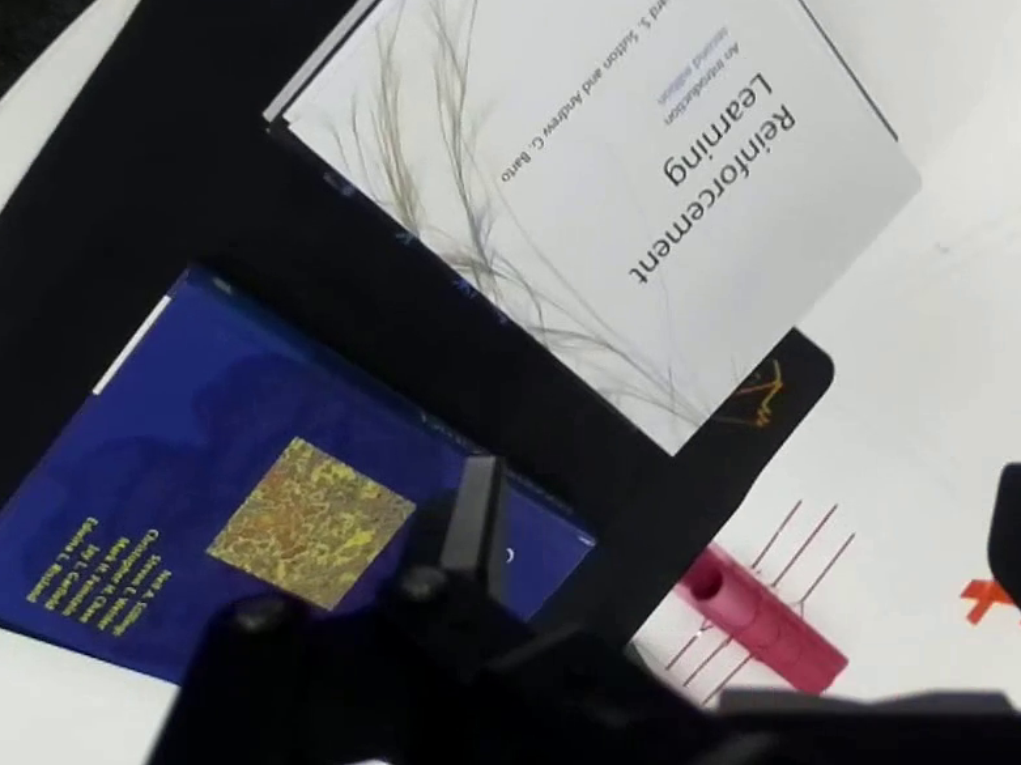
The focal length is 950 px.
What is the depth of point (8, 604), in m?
0.462
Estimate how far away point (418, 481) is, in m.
0.511
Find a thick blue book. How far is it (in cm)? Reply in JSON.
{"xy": [233, 479], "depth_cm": 47.6}
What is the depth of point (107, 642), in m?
0.489
